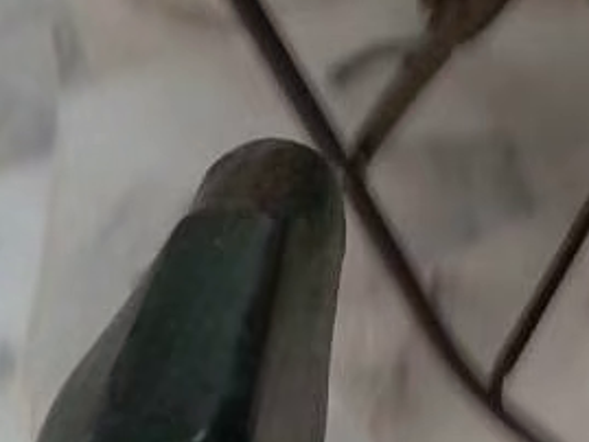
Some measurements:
How far does the spot at pixel <77, 381> lie from the point of view of this shot?
=> 6.8 centimetres from the camera.
distance from the spot at pixel <309, 204> to the spot at pixel <570, 235>?
=> 77.2 centimetres
Using depth, how far is the spot at pixel <480, 392> from the spot at pixel <60, 257>?
=> My estimate is 43.6 centimetres.
If you stretched a string from the spot at pixel <524, 173> straight to the spot at pixel <77, 381>, how long would it be?
=> Approximately 82.3 centimetres.
Say the depth of the spot at pixel <9, 305>.
=> Around 92.2 centimetres.
